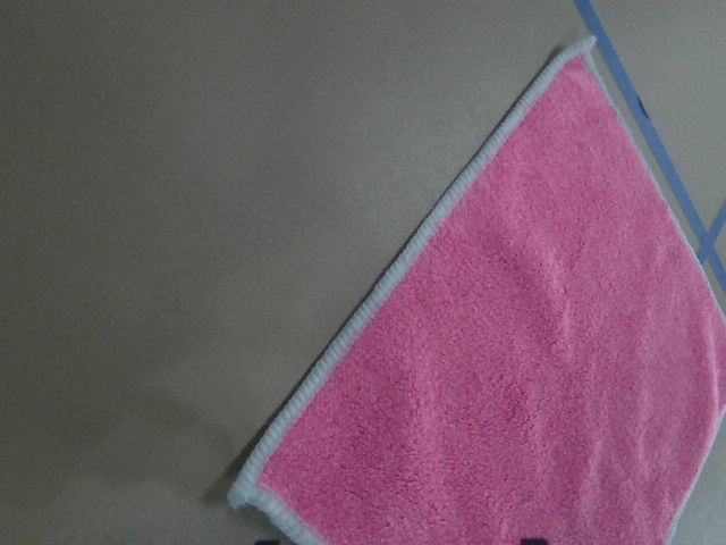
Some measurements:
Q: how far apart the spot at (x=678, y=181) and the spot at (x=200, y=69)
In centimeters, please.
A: 26.2 centimeters.
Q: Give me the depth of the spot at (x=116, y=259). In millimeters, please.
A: 154 millimeters.
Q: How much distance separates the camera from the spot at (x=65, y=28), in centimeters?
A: 14.6 centimeters.
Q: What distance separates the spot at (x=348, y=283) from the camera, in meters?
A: 0.193 meters.
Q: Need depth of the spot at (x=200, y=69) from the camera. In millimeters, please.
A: 164 millimeters.
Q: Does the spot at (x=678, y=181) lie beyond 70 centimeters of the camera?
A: No.
